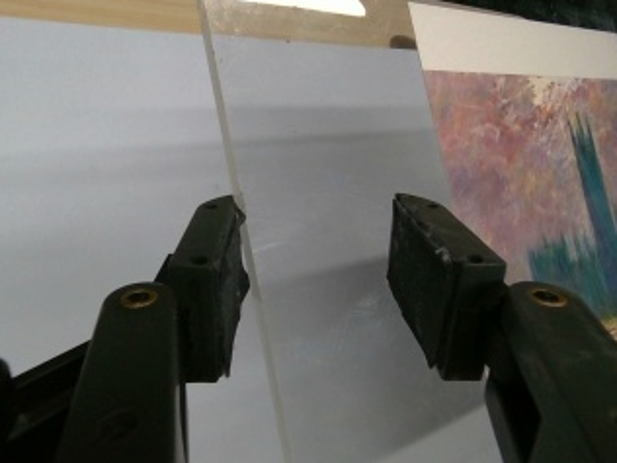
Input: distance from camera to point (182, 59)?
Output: I'd estimate 24.7 centimeters.
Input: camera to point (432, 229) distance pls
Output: The camera is 8.9 centimeters from point (432, 229).
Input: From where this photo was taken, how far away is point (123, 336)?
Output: About 6.3 centimeters.
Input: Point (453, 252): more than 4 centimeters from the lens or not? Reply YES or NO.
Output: YES
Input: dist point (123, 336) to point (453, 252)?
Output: 5.9 centimeters
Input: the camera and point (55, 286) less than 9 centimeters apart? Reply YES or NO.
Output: NO
